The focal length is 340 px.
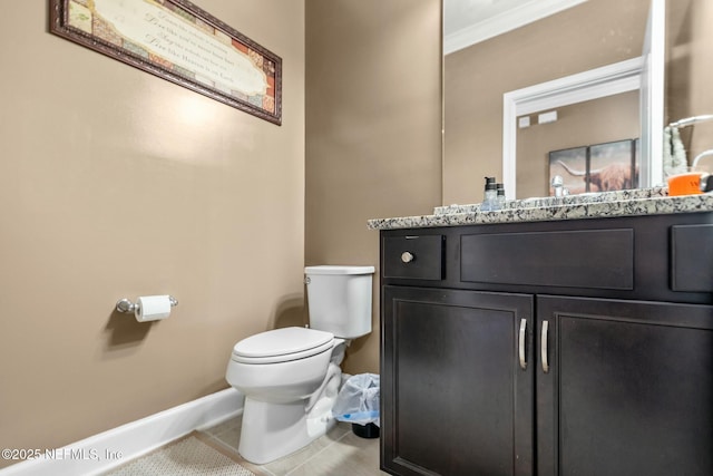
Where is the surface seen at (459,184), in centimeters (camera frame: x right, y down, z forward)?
(49, -26, 165)

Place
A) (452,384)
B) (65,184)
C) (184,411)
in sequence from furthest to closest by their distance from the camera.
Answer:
(184,411) > (65,184) > (452,384)

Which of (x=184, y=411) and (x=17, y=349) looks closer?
(x=17, y=349)

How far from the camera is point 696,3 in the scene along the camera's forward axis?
1.18 metres

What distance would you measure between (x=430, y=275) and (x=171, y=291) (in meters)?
1.16

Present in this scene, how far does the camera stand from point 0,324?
1.09 metres

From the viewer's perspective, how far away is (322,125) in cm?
216

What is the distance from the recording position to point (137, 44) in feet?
4.67

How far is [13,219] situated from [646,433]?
6.09 ft

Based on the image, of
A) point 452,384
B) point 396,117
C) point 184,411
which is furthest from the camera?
point 396,117

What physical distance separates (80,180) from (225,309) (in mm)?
822

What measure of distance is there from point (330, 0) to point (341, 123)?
794 millimetres

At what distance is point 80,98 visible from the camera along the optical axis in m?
1.28

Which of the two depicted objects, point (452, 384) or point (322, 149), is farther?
point (322, 149)

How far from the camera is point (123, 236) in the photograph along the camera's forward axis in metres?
1.38

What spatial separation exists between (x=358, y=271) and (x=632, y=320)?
1.16m

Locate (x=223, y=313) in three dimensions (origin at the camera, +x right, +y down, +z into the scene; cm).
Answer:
(-67, 38, 172)

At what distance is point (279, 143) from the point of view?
2.06 meters

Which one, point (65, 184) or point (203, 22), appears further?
point (203, 22)

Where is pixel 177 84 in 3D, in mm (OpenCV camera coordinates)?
(-812, -698, 1559)

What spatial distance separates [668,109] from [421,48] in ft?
3.59

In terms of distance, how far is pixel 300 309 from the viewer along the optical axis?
217cm

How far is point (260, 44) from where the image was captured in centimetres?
194
